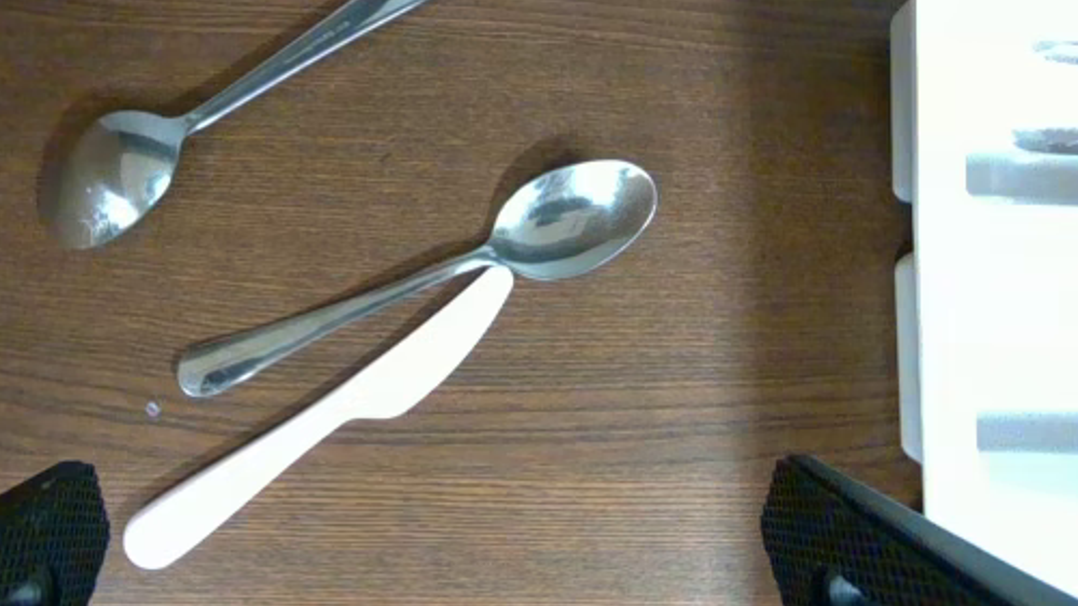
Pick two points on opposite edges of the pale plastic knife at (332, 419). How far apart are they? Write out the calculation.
Physical size ≈ 17.2 cm
Opposite edges: (129, 559), (504, 301)
Size in pixels = √((504 − 129)² + (559 − 301)²) = 455 px
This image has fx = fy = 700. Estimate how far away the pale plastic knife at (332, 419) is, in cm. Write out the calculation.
Distance from the camera = focal length × physical size / size in pixels = 700 × 17.2 / 455 = 26.5 cm
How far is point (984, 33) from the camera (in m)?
0.292
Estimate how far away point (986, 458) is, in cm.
27.8
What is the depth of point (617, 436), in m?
0.274
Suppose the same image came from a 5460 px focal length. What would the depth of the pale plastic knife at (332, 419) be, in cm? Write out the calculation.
Distance from the camera = focal length × physical size / size in pixels = 5460 × 17.2 / 455 = 206.4 cm
